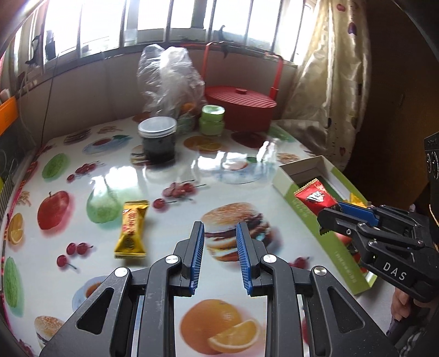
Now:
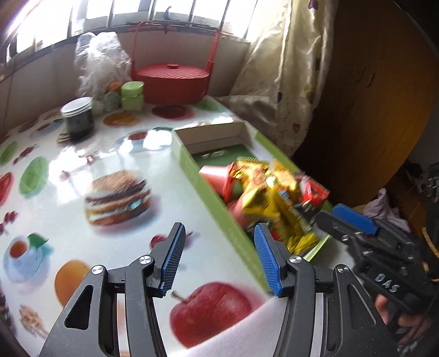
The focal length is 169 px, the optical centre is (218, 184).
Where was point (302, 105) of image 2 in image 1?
[347, 130]
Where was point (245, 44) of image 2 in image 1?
[292, 67]
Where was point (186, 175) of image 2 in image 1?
[293, 208]
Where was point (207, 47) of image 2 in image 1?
[261, 70]
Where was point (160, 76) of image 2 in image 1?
[237, 102]
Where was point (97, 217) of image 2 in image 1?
[225, 253]
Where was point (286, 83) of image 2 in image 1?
[334, 109]
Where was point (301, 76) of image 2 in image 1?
[346, 101]
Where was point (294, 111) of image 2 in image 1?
[341, 136]
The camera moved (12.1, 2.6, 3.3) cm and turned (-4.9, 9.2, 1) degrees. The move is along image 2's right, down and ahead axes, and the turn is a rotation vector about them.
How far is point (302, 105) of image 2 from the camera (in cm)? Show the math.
In image 1: (347, 130)
Lens distortion: too large to triangulate
Estimated depth ≈ 55.9 cm
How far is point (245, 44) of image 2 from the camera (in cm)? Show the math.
In image 1: (292, 67)
Lens distortion: too large to triangulate
Estimated depth ≈ 55.2 cm
